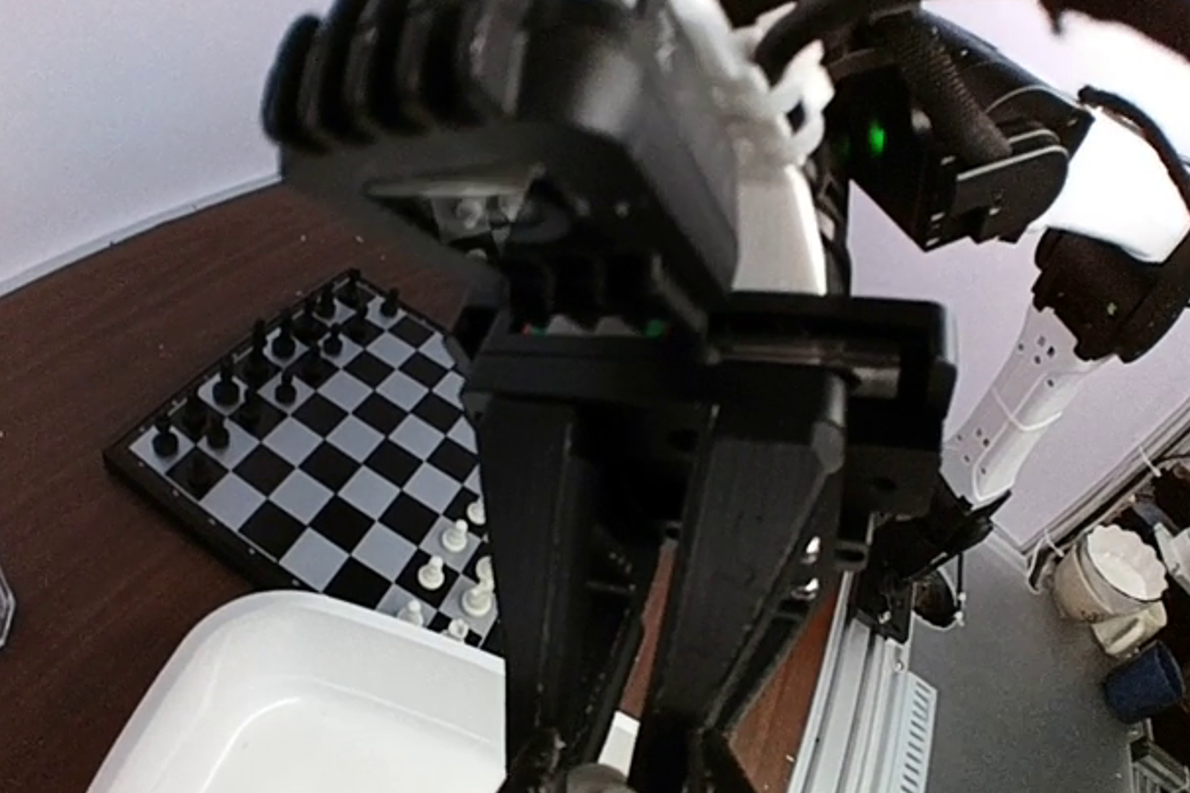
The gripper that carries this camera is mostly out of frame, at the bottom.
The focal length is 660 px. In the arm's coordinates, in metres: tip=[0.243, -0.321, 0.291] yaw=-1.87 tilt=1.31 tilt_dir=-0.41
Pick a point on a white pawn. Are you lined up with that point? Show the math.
White pawn: pixel (431, 573)
Spot straight below the gripper: (628, 758)
Gap right in the picture ≈ -0.019 m
Gap up in the picture ≈ 0.193 m
Picture right, in the arm's axes = (cos(yaw), sin(yaw)) = (cos(-1.87), sin(-1.87)) = (-0.295, -0.956)
Picture up, in the arm's axes = (-sin(yaw), cos(yaw)) = (0.956, -0.295)
Move = gap right × picture right + gap up × picture up = -0.019 × (-0.295, -0.956) + 0.193 × (0.956, -0.295) = (0.190, -0.039) m
New position = tip + move = (0.243, -0.321) + (0.190, -0.039) = (0.433, -0.360) m
Distance to move = √(0.190² + (-0.039)²) = 0.194 m
Lined up (within 0.02 m)? 0.194 ≥ 0.02, so no
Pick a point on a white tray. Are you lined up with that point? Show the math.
White tray: pixel (313, 731)
Spot straight below the gripper: (628, 758)
Gap right in the picture ≈ -0.062 m
Gap up in the picture ≈ 0.081 m
Picture right, in the arm's axes = (cos(yaw), sin(yaw)) = (cos(-1.87), sin(-1.87)) = (-0.295, -0.956)
Picture up, in the arm's axes = (-sin(yaw), cos(yaw)) = (0.956, -0.295)
Move = gap right × picture right + gap up × picture up = -0.062 × (-0.295, -0.956) + 0.081 × (0.956, -0.295) = (0.096, 0.035) m
New position = tip + move = (0.243, -0.321) + (0.096, 0.035) = (0.339, -0.286) m
Distance to move = √(0.096² + 0.035²) = 0.102 m
Lined up (within 0.02 m)? 0.102 ≥ 0.02, so no
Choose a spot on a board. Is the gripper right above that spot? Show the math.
Board: pixel (331, 483)
Spot straight below the gripper: (628, 758)
Gap right in the picture ≈ -0.097 m
Gap up in the picture ≈ 0.236 m
Picture right, in the arm's axes = (cos(yaw), sin(yaw)) = (cos(-1.87), sin(-1.87)) = (-0.295, -0.956)
Picture up, in the arm's axes = (-sin(yaw), cos(yaw)) = (0.956, -0.295)
Move = gap right × picture right + gap up × picture up = -0.097 × (-0.295, -0.956) + 0.236 × (0.956, -0.295) = (0.254, 0.023) m
New position = tip + move = (0.243, -0.321) + (0.254, 0.023) = (0.497, -0.298) m
Distance to move = √(0.254² + 0.023²) = 0.255 m
Lined up (within 0.02 m)? 0.255 ≥ 0.02, so no
